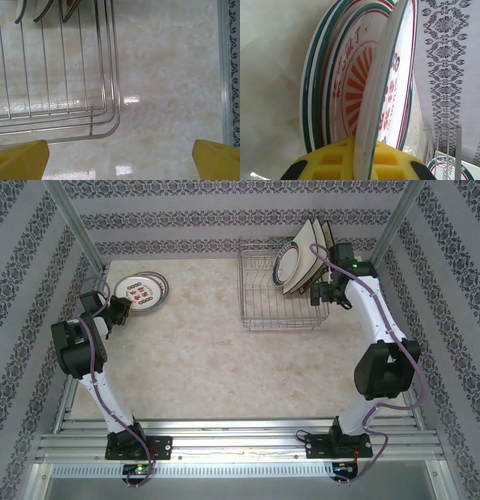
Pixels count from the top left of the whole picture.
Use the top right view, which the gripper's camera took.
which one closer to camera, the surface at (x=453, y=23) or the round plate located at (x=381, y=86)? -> The round plate located at (x=381, y=86) is in front.
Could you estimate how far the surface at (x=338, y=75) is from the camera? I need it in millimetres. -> 97 mm or so.
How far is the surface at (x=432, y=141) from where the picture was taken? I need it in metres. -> About 0.607 m from the camera.
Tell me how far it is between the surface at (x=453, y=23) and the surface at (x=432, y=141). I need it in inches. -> 19.4 in or so.
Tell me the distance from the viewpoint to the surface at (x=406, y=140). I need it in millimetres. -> Roughly 350 mm.
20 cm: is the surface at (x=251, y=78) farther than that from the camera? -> No.
